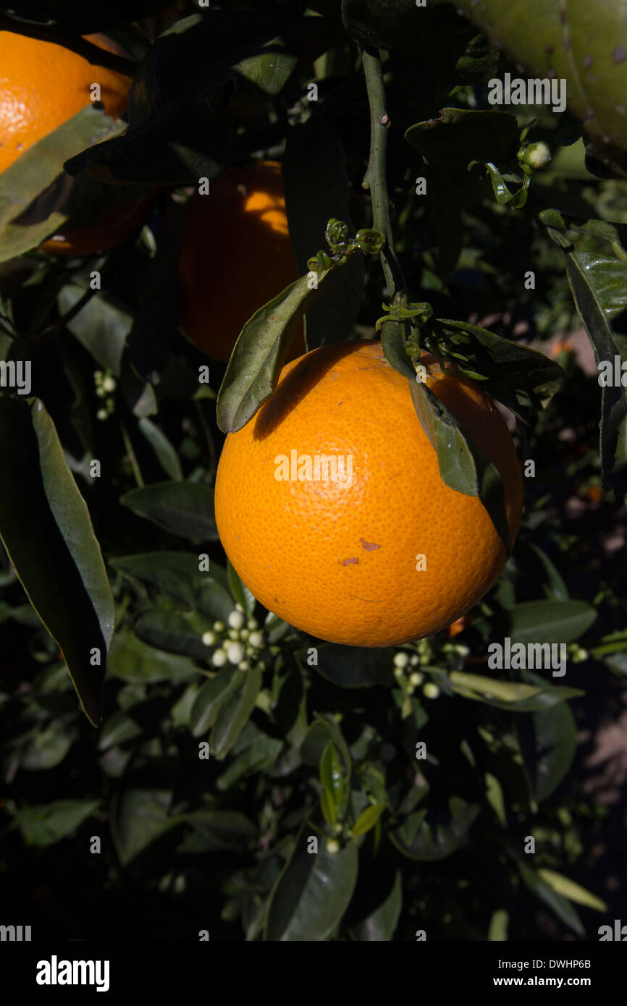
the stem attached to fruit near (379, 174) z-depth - 211 millimetres
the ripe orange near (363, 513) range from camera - 213 millimetres
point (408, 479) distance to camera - 211 millimetres
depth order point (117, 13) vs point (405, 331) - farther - point (117, 13)
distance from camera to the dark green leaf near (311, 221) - 239 millimetres
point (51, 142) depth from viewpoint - 253 millimetres
